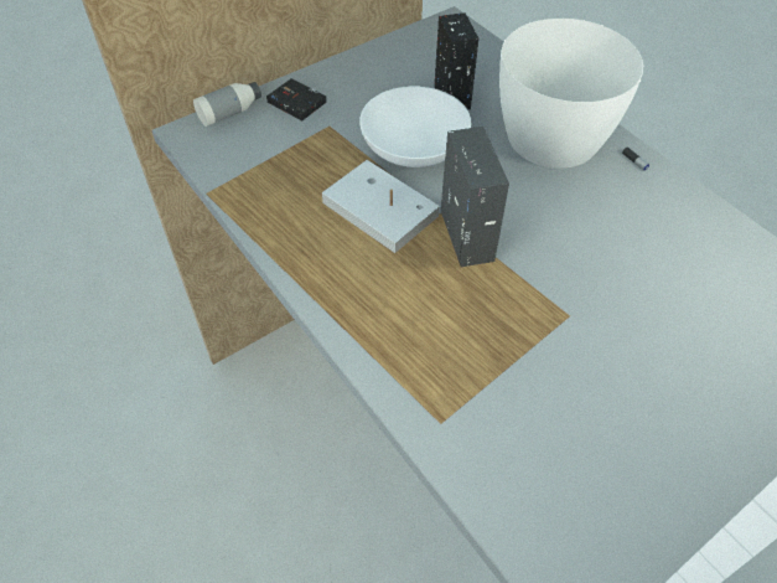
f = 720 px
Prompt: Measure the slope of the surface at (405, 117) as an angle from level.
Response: 33°

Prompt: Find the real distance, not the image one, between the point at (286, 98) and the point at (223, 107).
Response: 12 centimetres

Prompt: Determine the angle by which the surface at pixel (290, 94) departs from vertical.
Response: 90°

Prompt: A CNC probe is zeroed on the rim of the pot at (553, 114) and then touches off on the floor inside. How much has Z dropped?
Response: 16 centimetres

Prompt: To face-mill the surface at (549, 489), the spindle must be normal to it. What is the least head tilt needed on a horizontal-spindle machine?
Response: 90°

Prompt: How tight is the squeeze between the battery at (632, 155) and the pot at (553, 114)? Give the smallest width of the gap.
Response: 4 centimetres

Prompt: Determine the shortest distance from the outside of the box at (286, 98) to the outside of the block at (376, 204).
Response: 17 centimetres

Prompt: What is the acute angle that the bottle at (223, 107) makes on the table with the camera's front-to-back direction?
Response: 54°

